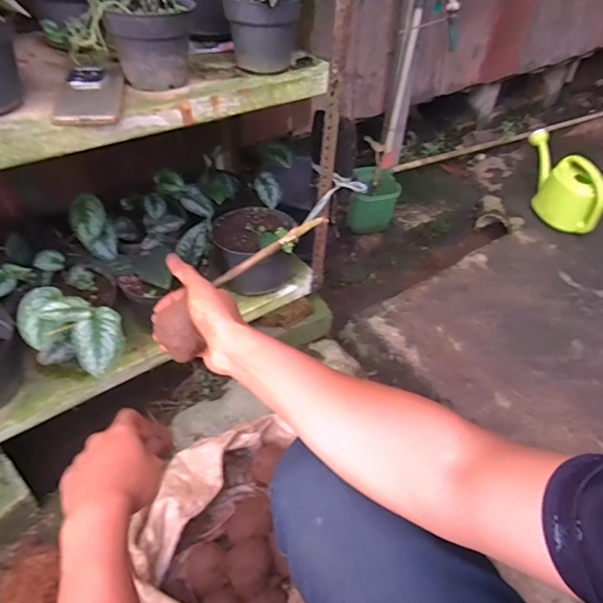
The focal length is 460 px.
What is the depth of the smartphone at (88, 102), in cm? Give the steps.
Edge pixels: (55, 101), (123, 101)
Physical span across the line of sight ~ 8.9 cm
Span in pixels = 123 - 55 = 68 px
Distance from the camera = focal length * physical span / span in pixels = 460 * 8.9 / 68 = 60.2 cm
